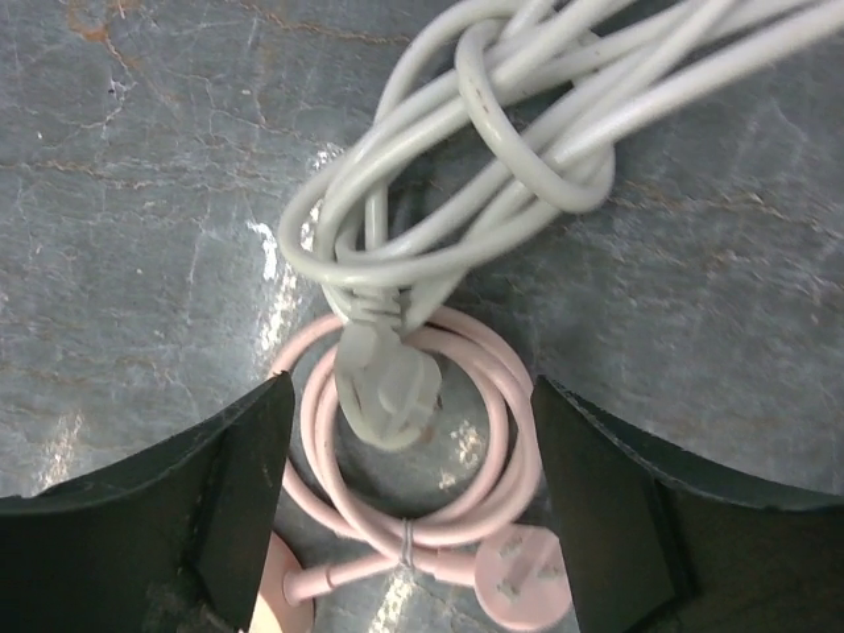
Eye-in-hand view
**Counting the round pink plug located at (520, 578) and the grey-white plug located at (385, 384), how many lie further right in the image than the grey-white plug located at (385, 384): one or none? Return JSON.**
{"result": "one"}

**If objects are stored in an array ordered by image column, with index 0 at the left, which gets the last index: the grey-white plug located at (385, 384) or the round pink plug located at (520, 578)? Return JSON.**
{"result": "the round pink plug"}

